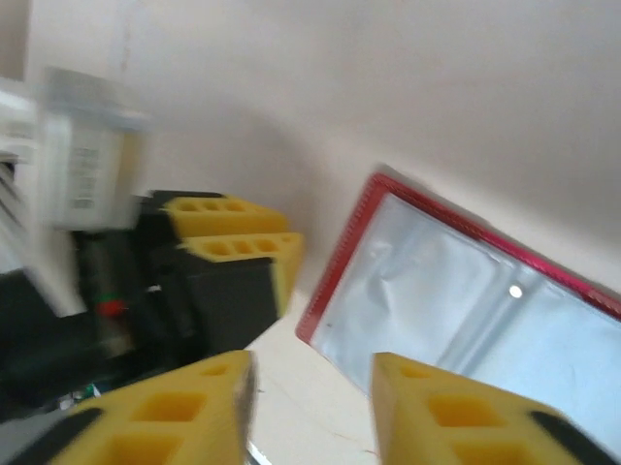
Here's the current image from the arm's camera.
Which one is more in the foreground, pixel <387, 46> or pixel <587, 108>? Pixel <587, 108>.
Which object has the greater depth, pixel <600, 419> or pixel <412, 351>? The more distant is pixel <412, 351>.
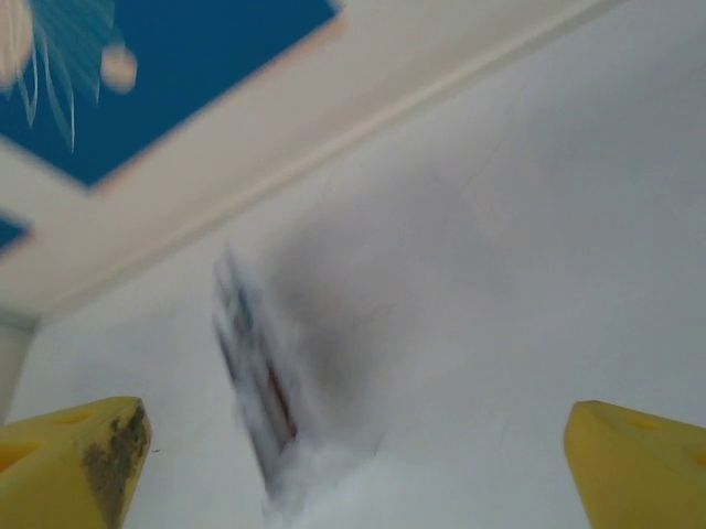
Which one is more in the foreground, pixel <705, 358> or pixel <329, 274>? Pixel <705, 358>.
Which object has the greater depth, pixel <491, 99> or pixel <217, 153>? The more distant is pixel <217, 153>.
